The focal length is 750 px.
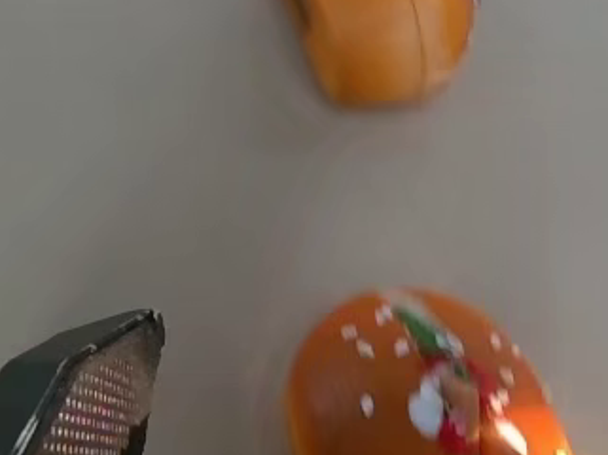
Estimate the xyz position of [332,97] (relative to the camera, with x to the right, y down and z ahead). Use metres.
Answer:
(0.008, -0.034, 0.201)

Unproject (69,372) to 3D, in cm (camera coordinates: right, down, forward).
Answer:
(-2.3, 1.4, 7.5)

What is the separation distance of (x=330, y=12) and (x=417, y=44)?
23 mm

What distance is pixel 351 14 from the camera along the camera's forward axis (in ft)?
0.612

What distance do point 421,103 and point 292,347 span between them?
0.087m

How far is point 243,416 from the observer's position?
0.452 ft

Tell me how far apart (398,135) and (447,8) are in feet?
0.112

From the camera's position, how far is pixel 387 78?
0.193 meters

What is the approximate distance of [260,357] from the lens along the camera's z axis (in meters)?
0.148

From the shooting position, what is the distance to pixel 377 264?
171 mm

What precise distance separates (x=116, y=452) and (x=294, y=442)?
0.177 feet

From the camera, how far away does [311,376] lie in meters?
0.134

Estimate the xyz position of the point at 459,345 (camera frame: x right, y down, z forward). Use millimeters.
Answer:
(28, 22, 134)

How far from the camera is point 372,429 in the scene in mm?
123

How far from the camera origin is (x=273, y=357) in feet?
0.489

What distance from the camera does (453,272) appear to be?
173 millimetres
